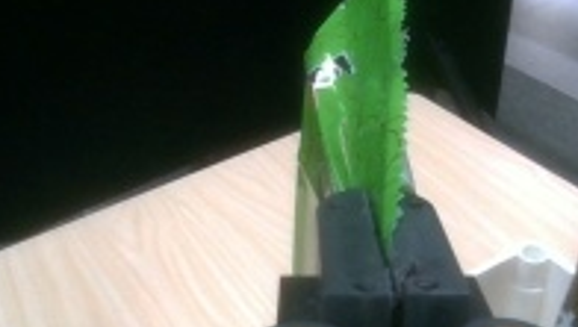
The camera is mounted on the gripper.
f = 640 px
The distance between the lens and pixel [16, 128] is 1141 millimetres.
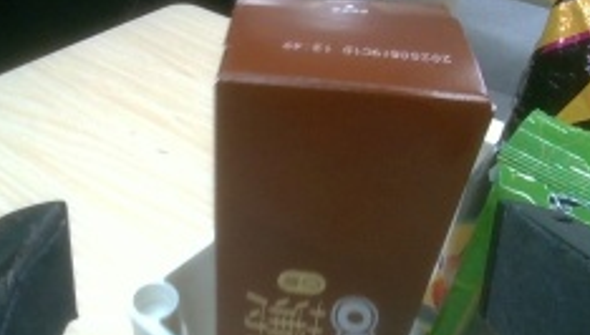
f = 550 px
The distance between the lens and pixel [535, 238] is 89 millimetres.
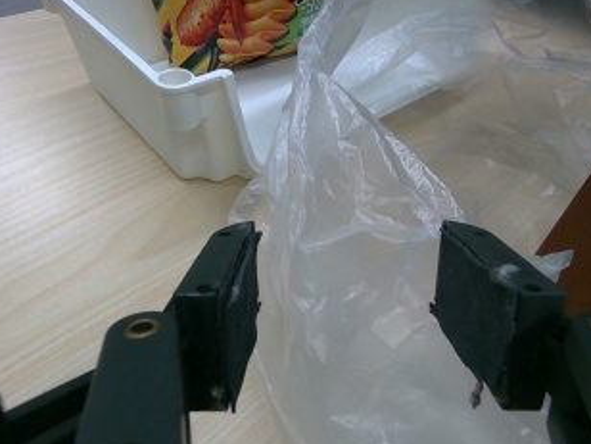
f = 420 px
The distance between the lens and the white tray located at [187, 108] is 205 millimetres.
